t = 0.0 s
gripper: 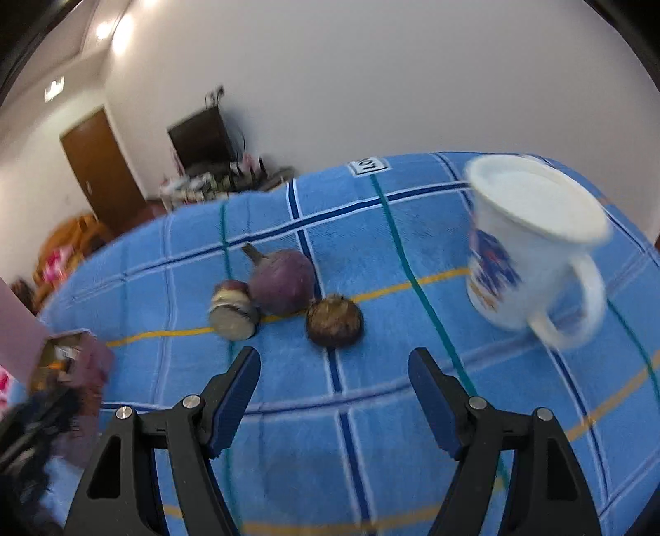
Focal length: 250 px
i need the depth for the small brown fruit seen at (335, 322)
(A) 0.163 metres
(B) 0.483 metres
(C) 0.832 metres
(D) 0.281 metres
(A)
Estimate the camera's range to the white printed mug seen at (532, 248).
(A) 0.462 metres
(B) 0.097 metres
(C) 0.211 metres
(B)
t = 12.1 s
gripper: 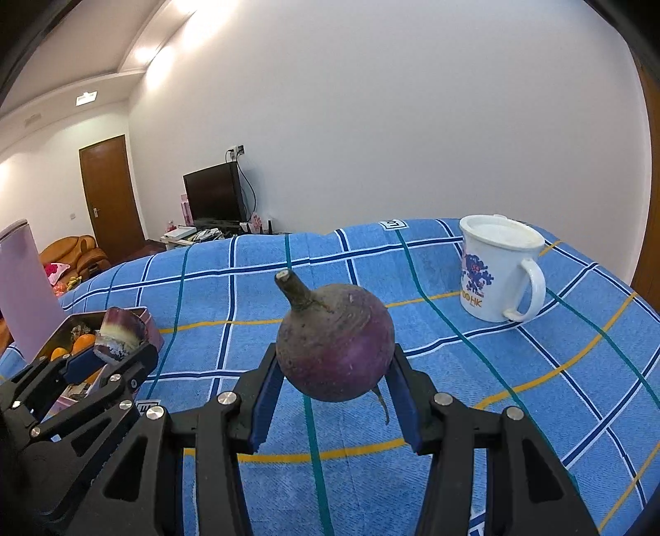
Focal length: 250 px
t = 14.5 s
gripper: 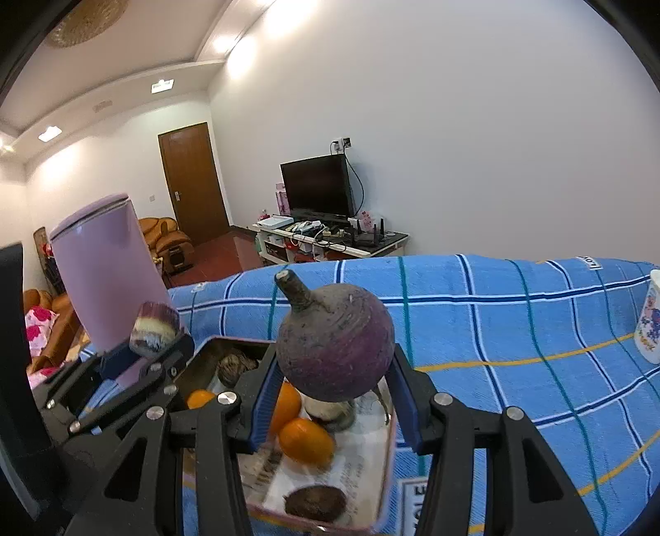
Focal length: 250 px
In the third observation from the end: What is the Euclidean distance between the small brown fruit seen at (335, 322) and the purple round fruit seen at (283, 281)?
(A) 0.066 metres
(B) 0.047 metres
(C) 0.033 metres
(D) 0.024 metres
(B)
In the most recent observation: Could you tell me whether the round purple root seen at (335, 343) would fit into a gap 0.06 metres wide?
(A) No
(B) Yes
(B)
